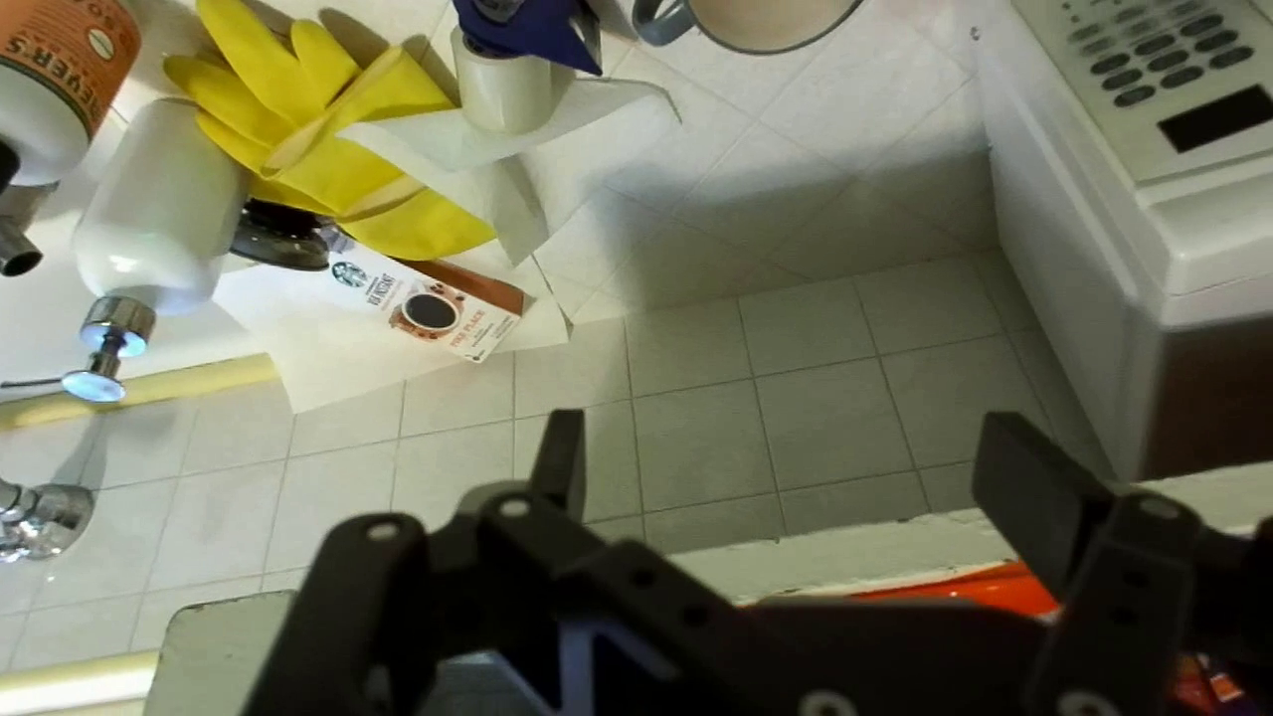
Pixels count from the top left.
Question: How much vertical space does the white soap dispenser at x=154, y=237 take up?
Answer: 21 centimeters

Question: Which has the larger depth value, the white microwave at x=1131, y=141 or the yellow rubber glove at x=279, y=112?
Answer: The yellow rubber glove

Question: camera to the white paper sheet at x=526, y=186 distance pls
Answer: 54 centimeters

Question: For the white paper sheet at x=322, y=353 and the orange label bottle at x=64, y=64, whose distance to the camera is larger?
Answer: The white paper sheet

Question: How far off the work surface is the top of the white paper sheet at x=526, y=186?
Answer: 9 centimeters

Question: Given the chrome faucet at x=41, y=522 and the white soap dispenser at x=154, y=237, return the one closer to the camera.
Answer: The white soap dispenser

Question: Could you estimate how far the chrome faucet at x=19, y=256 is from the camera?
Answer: 61 centimeters

